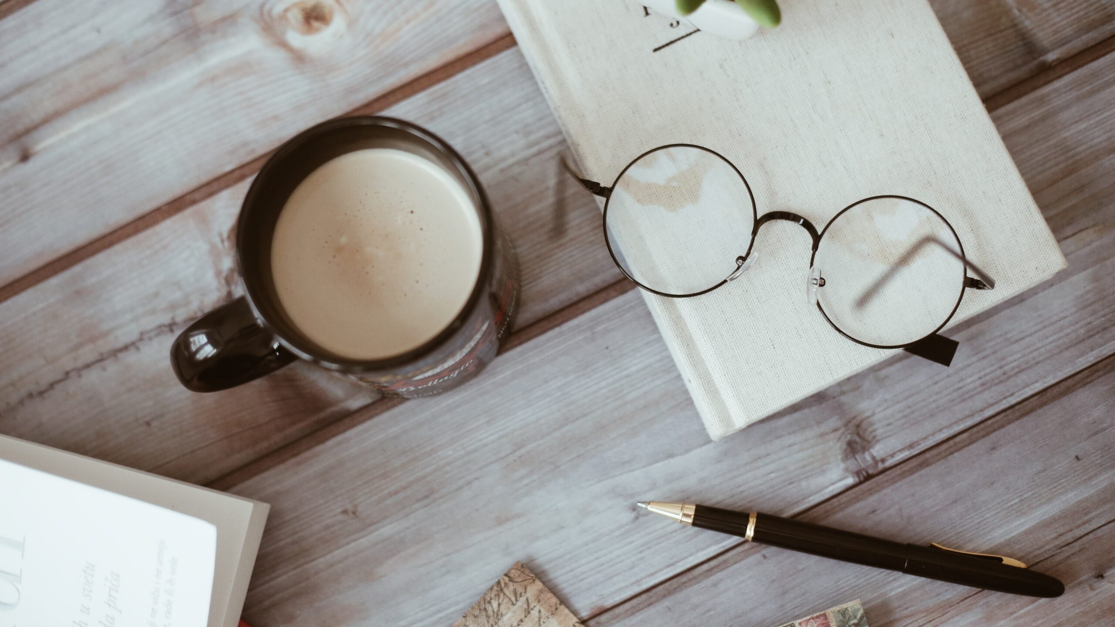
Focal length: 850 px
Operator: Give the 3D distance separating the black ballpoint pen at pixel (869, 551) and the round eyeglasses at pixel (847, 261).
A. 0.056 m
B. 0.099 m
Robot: B.
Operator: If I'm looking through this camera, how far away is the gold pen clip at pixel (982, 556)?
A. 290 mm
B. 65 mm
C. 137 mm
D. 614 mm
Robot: A.
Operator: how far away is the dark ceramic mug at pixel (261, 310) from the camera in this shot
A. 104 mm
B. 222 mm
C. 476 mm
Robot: B.
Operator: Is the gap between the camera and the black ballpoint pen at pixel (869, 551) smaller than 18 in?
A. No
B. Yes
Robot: B.
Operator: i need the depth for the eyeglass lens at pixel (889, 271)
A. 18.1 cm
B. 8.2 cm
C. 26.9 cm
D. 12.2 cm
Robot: C.
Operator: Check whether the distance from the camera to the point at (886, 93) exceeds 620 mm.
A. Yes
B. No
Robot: B.
